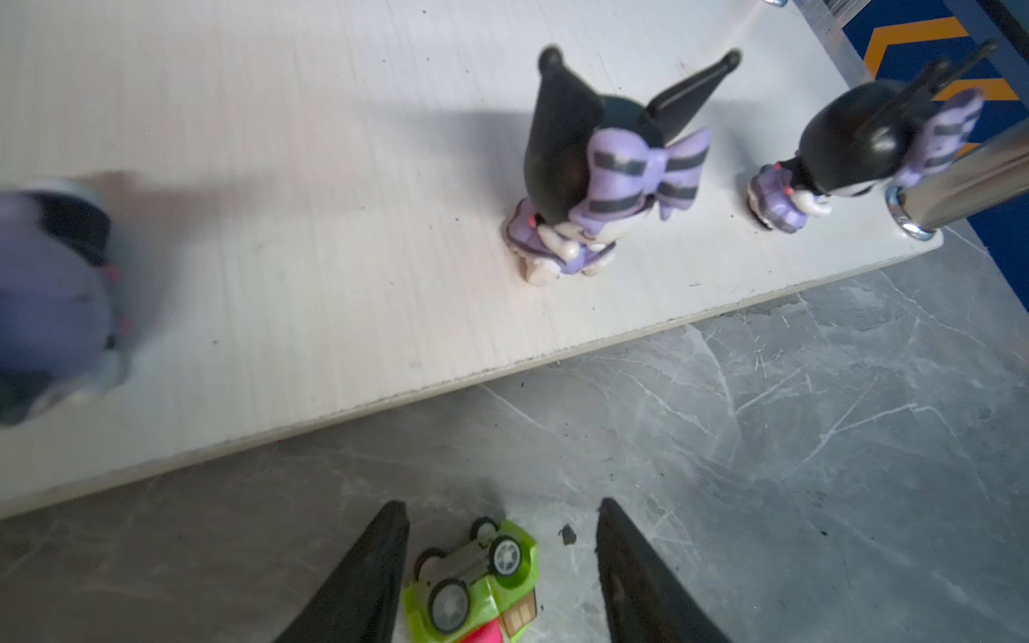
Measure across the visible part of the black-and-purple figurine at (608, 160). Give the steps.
Physical size ≈ 3.9 cm
Edges: (528, 144), (699, 180)
Size in pixels = √((699 - 528)² + (180 - 144)²) = 175 px
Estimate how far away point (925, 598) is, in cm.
19.6
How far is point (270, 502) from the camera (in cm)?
13.2
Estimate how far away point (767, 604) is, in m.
0.171
